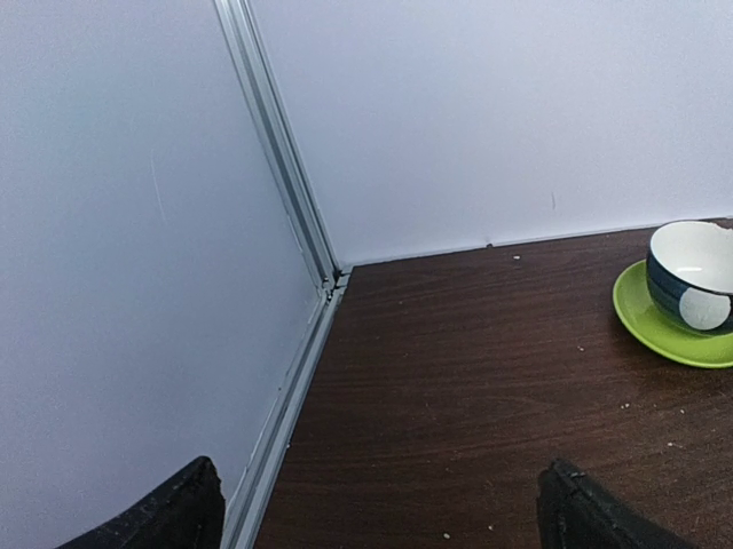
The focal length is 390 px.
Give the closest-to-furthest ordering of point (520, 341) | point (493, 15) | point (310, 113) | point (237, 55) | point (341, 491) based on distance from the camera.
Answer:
point (341, 491) < point (520, 341) < point (493, 15) < point (237, 55) < point (310, 113)

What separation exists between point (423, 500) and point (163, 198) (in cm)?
28.2

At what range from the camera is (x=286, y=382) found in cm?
35.3

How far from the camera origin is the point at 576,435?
22.0 cm

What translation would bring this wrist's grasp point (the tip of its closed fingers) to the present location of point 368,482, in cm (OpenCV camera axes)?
(-0.6, 7.9, 14.3)

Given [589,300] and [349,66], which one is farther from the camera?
[349,66]

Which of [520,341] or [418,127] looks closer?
[520,341]

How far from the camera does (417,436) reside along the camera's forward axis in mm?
259

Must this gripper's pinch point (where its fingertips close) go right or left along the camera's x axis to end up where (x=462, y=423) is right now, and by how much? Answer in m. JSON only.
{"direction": "right", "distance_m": 0.060}

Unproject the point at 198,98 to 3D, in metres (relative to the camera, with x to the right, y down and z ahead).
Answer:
(-0.167, -0.177, 0.308)

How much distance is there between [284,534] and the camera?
8.35 inches

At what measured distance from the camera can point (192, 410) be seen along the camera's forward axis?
25.6 centimetres

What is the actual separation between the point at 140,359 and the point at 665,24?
60.5 cm

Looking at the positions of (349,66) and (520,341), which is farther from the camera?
(349,66)

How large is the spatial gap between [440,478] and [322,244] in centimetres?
35.8

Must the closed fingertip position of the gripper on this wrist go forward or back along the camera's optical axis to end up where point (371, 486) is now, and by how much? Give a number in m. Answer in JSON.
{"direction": "forward", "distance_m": 0.139}

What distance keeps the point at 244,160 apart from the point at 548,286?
342 mm

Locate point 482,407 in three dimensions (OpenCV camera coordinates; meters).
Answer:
(0.078, 0.089, 0.265)

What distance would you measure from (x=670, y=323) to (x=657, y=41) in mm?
327

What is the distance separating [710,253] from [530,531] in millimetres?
283

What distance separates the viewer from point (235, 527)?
22.3 cm

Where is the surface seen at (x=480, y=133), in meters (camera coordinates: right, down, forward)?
(0.121, -0.177, 0.411)

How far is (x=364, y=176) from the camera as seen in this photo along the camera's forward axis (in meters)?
0.466

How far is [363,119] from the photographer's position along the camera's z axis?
426mm

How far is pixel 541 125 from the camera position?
392 mm

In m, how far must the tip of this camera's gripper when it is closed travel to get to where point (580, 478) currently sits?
0.051

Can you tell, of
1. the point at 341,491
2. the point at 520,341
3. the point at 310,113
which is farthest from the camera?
the point at 310,113
